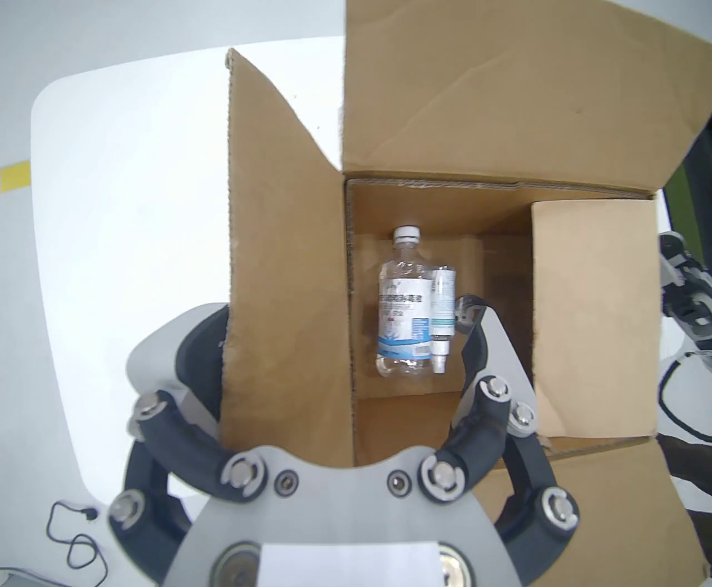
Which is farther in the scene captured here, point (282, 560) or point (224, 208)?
point (224, 208)

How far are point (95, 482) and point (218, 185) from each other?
41.8 centimetres

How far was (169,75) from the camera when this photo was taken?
0.336 m

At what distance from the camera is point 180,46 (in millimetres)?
339

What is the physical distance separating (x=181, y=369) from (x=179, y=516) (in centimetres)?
3.9

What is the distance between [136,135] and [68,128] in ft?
0.314

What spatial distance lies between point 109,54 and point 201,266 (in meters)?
0.325

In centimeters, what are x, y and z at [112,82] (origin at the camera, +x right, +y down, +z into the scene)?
(-31.7, -29.0, 32.6)

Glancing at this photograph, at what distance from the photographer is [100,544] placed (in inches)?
12.25

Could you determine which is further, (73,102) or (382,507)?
(73,102)

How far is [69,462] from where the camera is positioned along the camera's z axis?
1.017 ft

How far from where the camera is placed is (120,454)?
0.317 metres

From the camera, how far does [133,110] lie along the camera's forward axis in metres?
0.330

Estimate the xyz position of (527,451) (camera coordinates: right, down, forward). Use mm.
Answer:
(53, 45, 74)

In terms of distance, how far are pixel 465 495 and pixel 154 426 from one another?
0.077 meters

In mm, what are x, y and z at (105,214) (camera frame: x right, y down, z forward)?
(-308, -105, 324)

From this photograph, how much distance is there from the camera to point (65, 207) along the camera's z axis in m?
0.317

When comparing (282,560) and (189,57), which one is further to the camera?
(189,57)

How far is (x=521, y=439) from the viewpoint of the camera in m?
0.077

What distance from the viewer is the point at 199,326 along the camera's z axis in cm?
9.4
